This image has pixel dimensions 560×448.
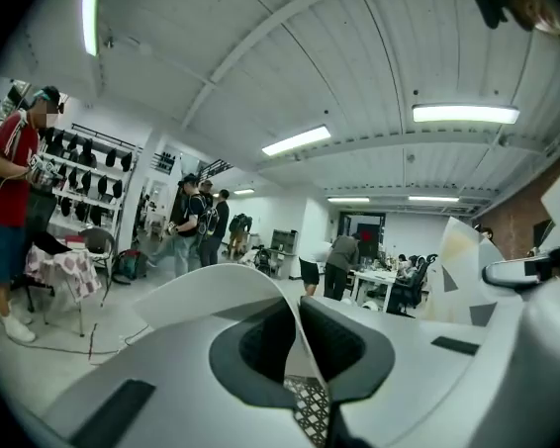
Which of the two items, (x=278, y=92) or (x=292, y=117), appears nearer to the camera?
(x=278, y=92)

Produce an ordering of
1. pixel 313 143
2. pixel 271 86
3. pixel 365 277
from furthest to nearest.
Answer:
pixel 313 143, pixel 365 277, pixel 271 86

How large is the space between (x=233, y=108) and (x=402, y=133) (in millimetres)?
2624

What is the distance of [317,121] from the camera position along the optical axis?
6.338 feet

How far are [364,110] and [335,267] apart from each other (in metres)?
2.354

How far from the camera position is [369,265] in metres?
2.430

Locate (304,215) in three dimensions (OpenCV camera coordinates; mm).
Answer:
(661, -244, 4032)

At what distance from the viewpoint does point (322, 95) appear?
4.818 ft

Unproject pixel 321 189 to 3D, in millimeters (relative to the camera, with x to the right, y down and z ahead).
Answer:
(1270, -1084, 4453)

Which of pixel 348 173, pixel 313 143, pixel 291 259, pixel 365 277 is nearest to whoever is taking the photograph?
pixel 365 277

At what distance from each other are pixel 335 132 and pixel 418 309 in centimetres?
400.8

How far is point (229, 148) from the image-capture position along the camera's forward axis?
3.261m

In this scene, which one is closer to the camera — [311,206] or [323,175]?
[323,175]

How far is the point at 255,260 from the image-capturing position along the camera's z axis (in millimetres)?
2975

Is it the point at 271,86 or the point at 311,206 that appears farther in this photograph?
the point at 311,206

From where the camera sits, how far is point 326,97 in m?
1.476

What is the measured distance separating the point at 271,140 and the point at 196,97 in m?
1.532

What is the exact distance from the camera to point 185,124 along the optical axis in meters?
2.273

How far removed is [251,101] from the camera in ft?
5.910

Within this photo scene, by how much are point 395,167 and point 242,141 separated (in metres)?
3.206

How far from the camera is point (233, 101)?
183.8cm

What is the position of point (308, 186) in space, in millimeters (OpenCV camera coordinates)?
(790, -1069, 4090)

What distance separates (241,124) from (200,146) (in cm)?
118.4
